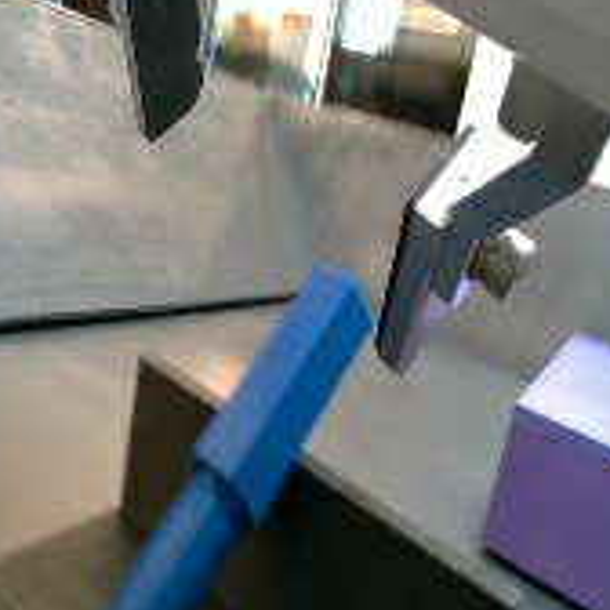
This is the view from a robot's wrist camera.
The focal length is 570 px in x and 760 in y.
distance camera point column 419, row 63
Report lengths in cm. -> 179.3
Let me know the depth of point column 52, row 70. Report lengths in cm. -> 39.8
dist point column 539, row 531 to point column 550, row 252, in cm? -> 32.9
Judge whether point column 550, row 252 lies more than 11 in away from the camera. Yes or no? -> Yes
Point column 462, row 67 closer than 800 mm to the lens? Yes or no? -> No
